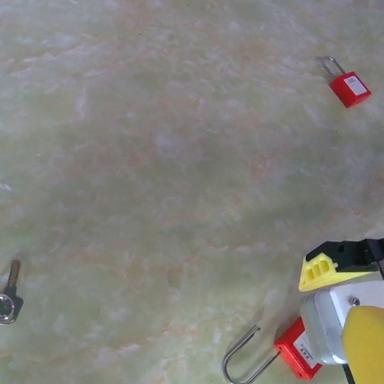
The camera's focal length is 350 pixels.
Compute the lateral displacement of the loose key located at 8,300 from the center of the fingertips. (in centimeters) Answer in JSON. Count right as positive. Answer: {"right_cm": -13.3}
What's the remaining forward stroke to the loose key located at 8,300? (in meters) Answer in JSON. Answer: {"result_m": 0.139}
